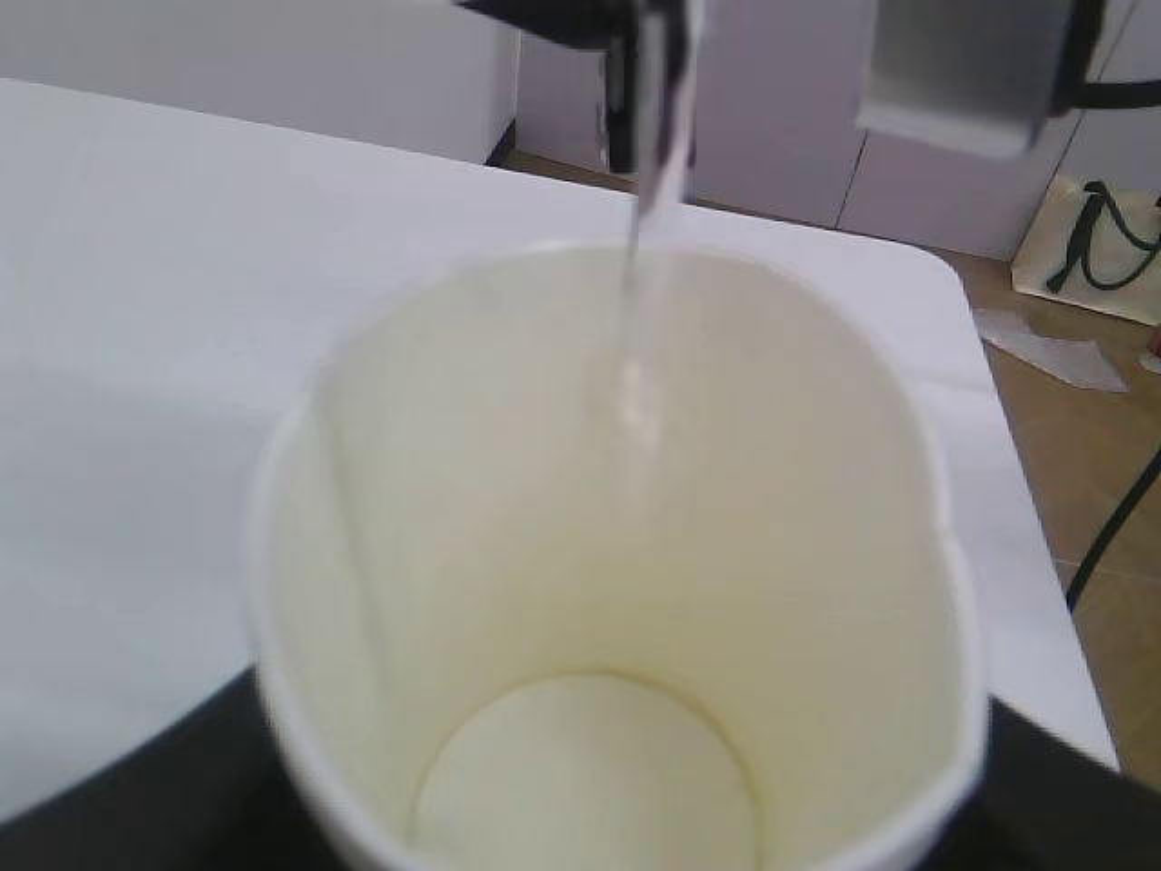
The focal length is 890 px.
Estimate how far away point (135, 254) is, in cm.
39.5
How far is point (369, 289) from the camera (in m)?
0.397
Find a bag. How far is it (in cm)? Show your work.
Position in the image: (1091, 249)
Opposite edges: (1083, 306), (1111, 191)
Span in pixels = sqrt((1111 - 1083)^2 + (306 - 191)^2) = 118 px
Actual span: about 25.2 cm
Distance from the camera = focal length * actual span / span in pixels = 890 * 25.2 / 118 = 190.1 cm
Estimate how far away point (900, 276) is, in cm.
45.9
